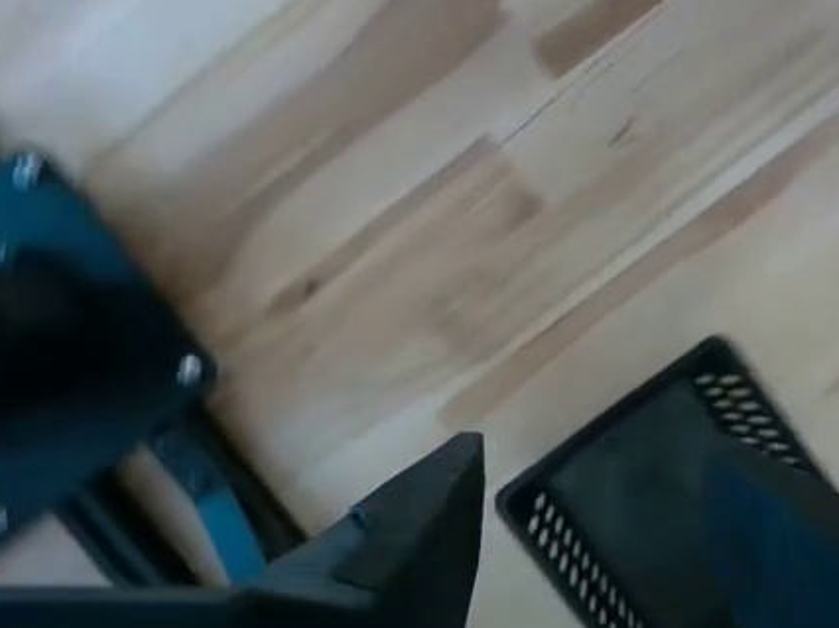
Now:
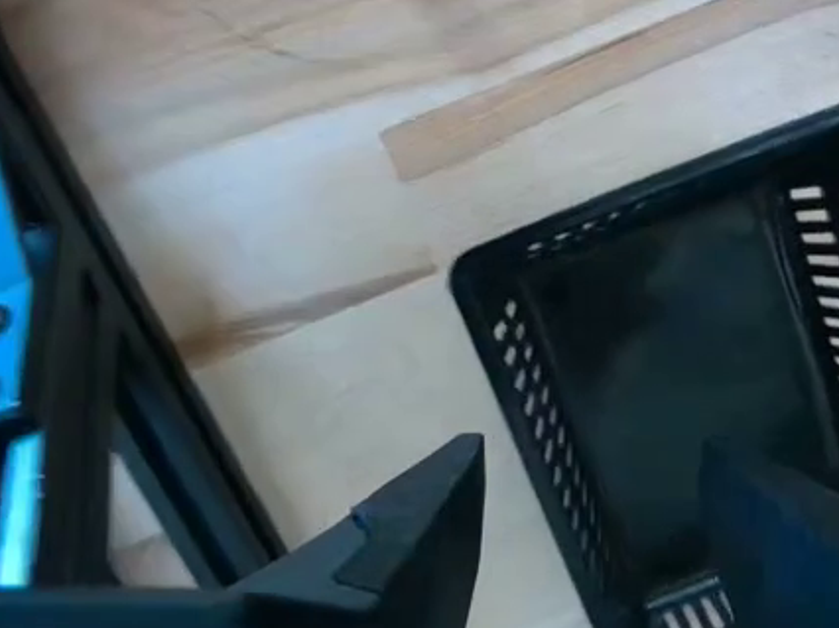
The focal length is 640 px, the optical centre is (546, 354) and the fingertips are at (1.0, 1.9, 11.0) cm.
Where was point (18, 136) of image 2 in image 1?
[237, 476]
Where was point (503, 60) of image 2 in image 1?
[498, 348]
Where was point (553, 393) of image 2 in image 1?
[583, 543]
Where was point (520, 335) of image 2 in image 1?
[550, 517]
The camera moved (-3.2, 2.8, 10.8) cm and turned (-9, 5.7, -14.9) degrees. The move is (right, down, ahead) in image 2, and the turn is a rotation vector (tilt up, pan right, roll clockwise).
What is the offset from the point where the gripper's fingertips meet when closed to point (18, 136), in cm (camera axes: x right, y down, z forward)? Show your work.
In image 1: (237, 476)
Lens distortion: small
Corrected for the turn = (237, 476) rotated by (9, -5.7, 14.9) degrees = (148, 283)
Disparity in y = 283 − 136 = 147 px
Pixels from centre = 283 − 354 = -71 px
Depth = (focal length × move down − pixels from centre × move ahead) / disparity = (640 × 2.8 − (-71) × 10.8) / 147 = (1792 − (-766.8)) / 147 = 2558.8 / 147 = 17.4 cm
Right of the camera ≈ -14.6 cm
Down from the camera ≈ -6.0 cm
Offset = (right, down, depth) − fingertips = (-14.6, -6.0, 17.4) − (1.0, 1.9, 11.0) = (-15.6, -7.9, 6.4) cm
If I closed now, would that point be between the fingertips? no
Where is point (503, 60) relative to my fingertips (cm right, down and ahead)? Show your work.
In image 1: (498, 348)
Lens distortion: small
Corrected for the turn = (498, 348) rotated by (9, -5.7, 14.9) degrees = (449, 226)
Disparity in y = 226 − 60 = 166 px
Pixels from centre = 226 − 354 = -128 px
Depth = (focal length × move down − pixels from centre × move ahead) / disparity = (640 × 2.8 − (-128) × 10.8) / 166 = (1792 − (-1382.4)) / 166 = 3174.4 / 166 = 19.1 cm
Right of the camera = (x − centre x) × depth / focal length = (503 − 546) × 19.1 / 640 = -1.3 cm
Down from the camera = (y − centre y) × depth / focal length = (60 − 354) × 19.1 / 640 = -8.8 cm
Offset = (right, down, depth) − fingertips = (-1.3, -8.8, 19.1) − (1.0, 1.9, 11.0) = (-2.3, -10.7, 8.1) cm
If I closed now, would that point be between the fingertips? no
